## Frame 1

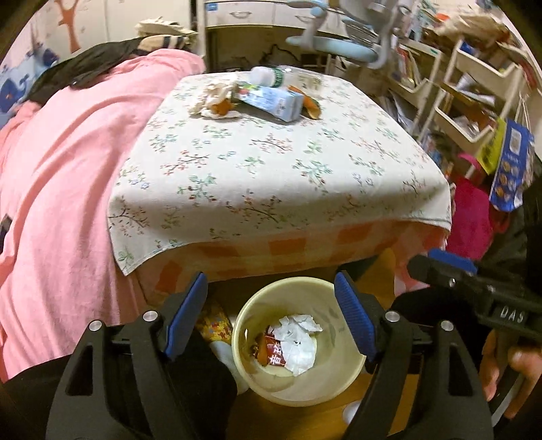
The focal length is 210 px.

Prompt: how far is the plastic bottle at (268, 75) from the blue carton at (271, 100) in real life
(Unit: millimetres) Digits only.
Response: 59

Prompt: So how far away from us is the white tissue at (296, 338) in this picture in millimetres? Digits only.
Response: 449

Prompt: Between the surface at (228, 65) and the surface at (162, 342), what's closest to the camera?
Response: surface at (162, 342)

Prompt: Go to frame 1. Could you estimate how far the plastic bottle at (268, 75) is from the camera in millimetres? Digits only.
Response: 290

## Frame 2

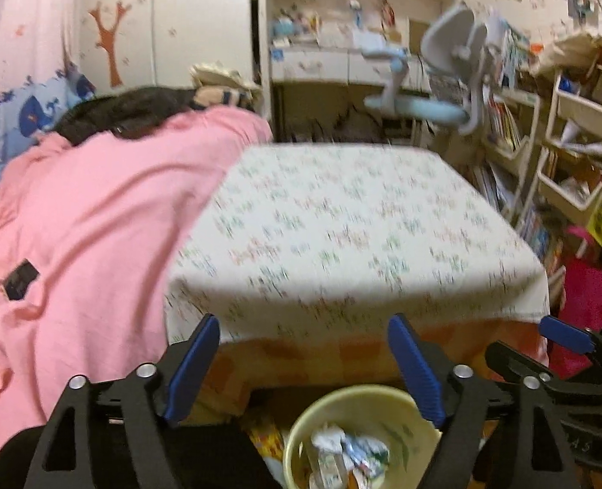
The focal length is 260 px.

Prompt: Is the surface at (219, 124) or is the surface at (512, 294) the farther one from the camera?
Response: surface at (219, 124)

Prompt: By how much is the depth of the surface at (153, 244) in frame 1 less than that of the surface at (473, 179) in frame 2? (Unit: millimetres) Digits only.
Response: 778

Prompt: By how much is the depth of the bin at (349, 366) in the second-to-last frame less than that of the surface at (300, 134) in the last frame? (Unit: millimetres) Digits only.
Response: 1393

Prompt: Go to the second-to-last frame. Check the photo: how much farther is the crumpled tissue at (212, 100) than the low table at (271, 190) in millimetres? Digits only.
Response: 59

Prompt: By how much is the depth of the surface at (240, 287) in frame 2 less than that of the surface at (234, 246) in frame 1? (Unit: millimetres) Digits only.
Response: 53

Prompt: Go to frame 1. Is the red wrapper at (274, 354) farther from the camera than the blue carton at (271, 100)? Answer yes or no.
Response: yes

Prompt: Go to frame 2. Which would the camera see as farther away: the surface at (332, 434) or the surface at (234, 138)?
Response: surface at (234, 138)

